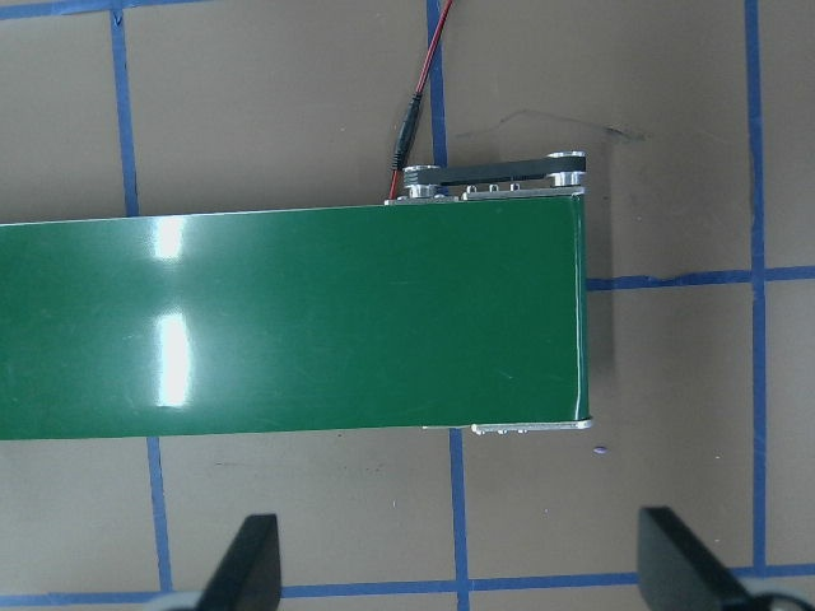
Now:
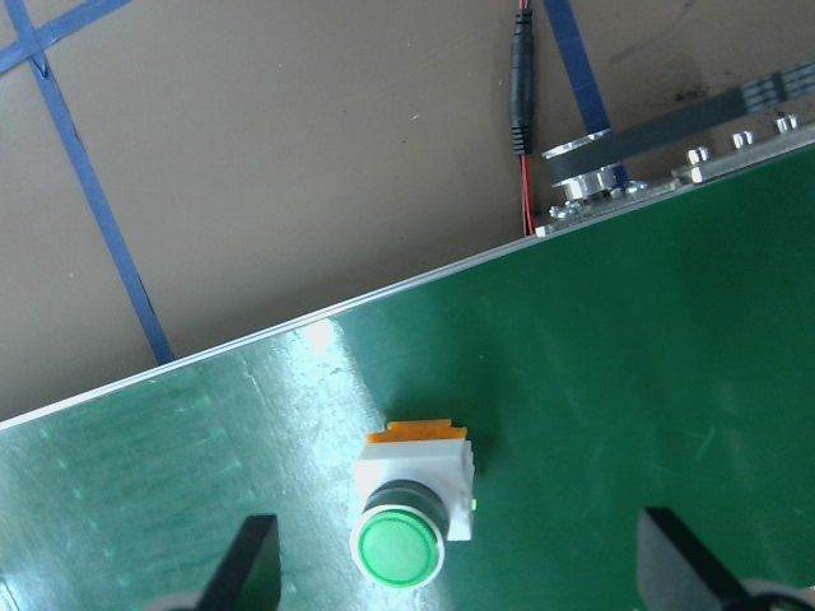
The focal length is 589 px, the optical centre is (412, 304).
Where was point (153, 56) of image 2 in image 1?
[195, 39]
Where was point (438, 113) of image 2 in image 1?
[356, 131]
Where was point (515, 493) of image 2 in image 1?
[333, 341]
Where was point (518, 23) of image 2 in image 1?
[413, 99]
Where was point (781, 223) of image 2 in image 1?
[498, 232]
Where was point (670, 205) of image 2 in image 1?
[450, 207]
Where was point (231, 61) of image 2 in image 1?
[243, 59]
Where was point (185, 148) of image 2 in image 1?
[195, 99]
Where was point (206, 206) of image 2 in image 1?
[197, 139]
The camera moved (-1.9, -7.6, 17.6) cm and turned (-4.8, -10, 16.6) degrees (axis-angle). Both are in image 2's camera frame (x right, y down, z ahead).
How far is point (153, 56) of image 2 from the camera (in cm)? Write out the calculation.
In image 1: (195, 39)
Lens distortion: small
Corrected for the turn = (195, 39) rotated by (4.8, 10, -16.6) degrees = (228, 54)
Disparity in x = 228 - 153 = 75 px
Pixels from centre = 228 - 412 = -184 px
Depth = (focal length · move right - pixels from centre · move ahead) / disparity = (589 · (-1.9) - (-184) · 17.6) / 75 = (-1119.1 - (-3238.4)) / 75 = 2119.3 / 75 = 28.3 cm
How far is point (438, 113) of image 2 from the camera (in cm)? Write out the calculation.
In image 1: (356, 131)
Lens distortion: small
Corrected for the turn = (356, 131) rotated by (4.8, 10, -16.6) degrees = (402, 87)
Disparity in x = 402 - 438 = -36 px
Pixels from centre = 402 - 412 = -10 px
Depth = (focal length · move right - pixels from centre · move ahead) / disparity = (589 · (-1.9) - (-10) · 17.6) / (-36) = (-1119.1 - (-176)) / (-36) = -943.1 / (-36) = 26.2 cm
